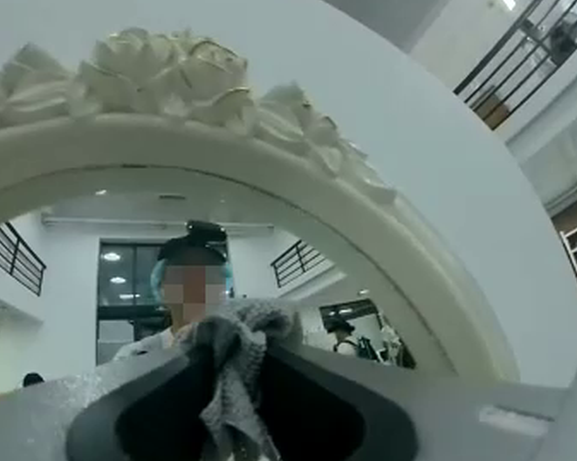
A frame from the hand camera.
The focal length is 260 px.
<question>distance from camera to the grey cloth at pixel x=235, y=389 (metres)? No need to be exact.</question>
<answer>0.1</answer>
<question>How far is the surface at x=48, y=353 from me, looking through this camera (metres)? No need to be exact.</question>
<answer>3.2</answer>
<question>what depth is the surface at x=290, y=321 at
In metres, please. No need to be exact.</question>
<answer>0.1</answer>
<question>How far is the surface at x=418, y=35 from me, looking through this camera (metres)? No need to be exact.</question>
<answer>3.3</answer>
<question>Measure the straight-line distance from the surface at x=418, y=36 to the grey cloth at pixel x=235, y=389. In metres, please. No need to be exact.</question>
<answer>4.8</answer>
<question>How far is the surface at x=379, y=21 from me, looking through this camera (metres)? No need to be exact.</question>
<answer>3.4</answer>
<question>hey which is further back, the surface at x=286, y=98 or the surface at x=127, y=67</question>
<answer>surface at x=286, y=98</answer>
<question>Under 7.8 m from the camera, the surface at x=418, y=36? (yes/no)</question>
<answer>yes</answer>
